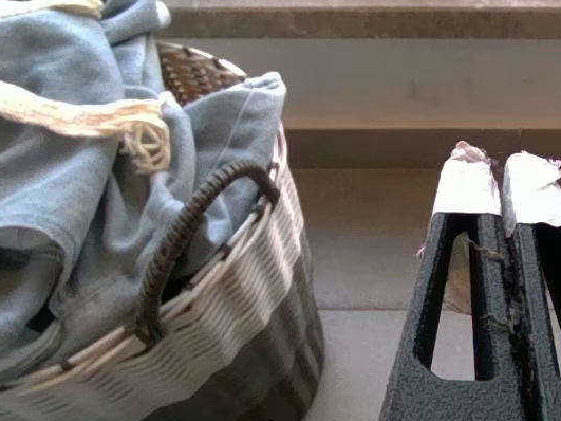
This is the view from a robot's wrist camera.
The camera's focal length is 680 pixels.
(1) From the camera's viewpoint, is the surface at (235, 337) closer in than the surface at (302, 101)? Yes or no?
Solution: Yes.
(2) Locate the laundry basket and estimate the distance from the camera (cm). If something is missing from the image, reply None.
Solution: (204, 345), 53 cm
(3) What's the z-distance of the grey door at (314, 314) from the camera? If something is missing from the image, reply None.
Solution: None
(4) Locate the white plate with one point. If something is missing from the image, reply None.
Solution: None
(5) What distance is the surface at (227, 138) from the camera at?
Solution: About 55 cm from the camera.
